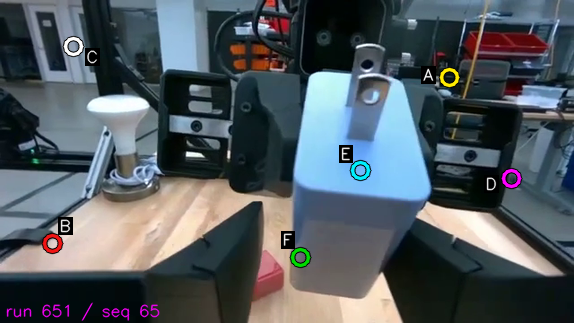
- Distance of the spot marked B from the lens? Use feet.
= 1.3
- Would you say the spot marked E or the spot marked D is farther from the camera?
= spot marked D
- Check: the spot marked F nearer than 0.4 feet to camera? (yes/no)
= yes
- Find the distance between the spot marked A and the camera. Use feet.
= 9.4
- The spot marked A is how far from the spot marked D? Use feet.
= 3.8
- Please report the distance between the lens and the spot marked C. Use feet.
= 16.7
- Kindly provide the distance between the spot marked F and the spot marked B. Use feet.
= 1.5
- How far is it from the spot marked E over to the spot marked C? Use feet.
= 21.8
